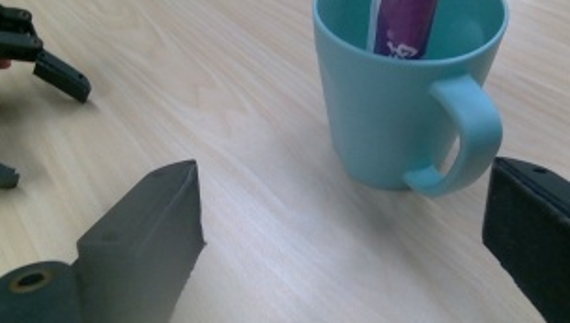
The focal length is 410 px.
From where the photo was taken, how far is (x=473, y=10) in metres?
0.197

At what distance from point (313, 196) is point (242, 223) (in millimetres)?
44

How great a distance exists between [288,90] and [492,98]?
14.6 centimetres

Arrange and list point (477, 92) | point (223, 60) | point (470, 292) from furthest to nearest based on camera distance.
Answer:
1. point (223, 60)
2. point (470, 292)
3. point (477, 92)

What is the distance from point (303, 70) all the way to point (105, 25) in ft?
0.668

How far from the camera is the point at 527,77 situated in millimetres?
286

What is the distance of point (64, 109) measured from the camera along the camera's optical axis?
0.317 m

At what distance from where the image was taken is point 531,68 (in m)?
0.291

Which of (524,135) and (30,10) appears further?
(30,10)

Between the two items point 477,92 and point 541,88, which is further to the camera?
point 541,88

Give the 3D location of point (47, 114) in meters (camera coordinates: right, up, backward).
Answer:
(-0.179, 0.035, -0.316)

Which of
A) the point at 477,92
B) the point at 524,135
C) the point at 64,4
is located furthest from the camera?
the point at 64,4

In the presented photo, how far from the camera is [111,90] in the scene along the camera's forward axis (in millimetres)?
326

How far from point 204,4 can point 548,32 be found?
0.995 ft

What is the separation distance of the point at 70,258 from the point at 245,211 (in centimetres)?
10.0

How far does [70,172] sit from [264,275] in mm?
154

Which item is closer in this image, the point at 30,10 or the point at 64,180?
the point at 64,180

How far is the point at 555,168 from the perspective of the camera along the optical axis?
23.6cm

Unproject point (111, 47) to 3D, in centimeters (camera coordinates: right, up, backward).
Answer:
(-15.2, 10.0, -36.3)

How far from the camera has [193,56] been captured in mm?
341

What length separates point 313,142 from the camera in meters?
0.267

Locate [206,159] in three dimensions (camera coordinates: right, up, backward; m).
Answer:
(-0.051, 0.001, -0.268)

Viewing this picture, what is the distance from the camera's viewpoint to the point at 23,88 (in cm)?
33.8
